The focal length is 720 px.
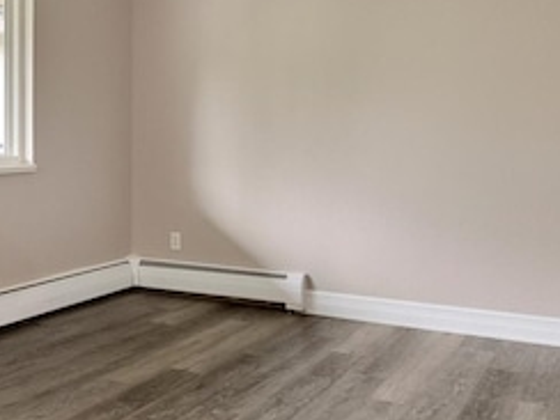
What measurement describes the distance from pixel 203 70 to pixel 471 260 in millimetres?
2053

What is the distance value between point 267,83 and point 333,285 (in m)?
1.33

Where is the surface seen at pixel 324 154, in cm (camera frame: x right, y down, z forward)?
(25, -35, 451)

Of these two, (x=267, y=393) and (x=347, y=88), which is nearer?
(x=267, y=393)

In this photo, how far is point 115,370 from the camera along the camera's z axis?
132 inches

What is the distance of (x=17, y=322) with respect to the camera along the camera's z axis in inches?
158

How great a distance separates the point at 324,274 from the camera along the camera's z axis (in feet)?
15.0

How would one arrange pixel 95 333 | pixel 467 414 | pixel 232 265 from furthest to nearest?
pixel 232 265 → pixel 95 333 → pixel 467 414

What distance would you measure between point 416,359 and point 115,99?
2570 mm

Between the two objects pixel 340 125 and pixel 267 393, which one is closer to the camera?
pixel 267 393

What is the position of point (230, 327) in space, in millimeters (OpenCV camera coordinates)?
(-303, 661, 4211)

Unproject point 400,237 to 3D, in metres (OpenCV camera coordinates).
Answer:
(0.67, 0.14, 4.37)

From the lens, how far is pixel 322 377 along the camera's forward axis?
342 cm

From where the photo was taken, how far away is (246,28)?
4642 millimetres

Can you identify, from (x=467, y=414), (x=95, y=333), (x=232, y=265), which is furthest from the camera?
(x=232, y=265)

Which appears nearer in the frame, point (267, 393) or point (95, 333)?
point (267, 393)

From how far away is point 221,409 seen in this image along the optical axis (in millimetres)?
2962

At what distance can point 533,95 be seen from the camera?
13.3 feet

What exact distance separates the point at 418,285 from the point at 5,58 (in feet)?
9.03

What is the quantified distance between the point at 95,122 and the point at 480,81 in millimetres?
2389

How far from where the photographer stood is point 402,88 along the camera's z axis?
4299 millimetres

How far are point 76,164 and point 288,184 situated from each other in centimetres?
136

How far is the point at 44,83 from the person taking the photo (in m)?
4.20
